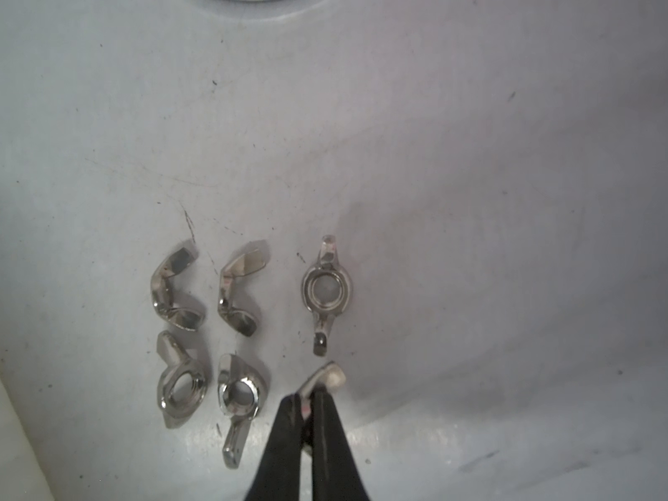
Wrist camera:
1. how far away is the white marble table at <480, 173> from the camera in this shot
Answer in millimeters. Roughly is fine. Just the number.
112
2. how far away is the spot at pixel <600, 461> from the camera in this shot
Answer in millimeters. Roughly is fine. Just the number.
109
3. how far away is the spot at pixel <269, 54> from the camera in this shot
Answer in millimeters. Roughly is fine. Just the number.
119
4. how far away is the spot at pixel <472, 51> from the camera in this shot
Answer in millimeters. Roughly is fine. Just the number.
113
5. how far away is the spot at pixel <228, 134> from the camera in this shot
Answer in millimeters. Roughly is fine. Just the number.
120
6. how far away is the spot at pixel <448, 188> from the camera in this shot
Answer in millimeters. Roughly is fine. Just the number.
113
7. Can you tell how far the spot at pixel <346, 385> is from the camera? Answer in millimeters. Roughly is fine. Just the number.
115
